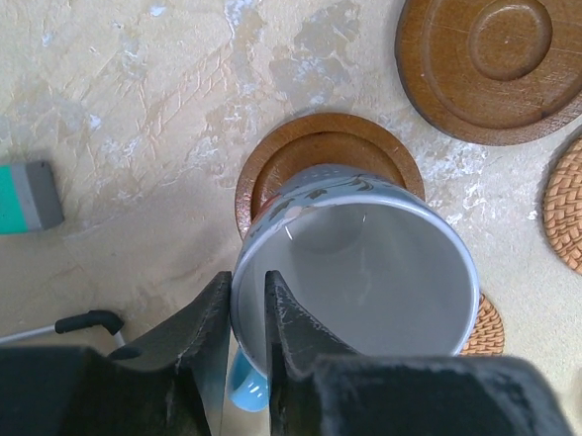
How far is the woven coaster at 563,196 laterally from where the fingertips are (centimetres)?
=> Right by 17.3 centimetres.
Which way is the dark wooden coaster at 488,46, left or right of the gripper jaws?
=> Right.
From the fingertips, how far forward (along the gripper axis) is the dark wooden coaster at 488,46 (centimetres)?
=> ~11.6 centimetres.
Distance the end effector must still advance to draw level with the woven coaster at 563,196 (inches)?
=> ~2.7 inches.
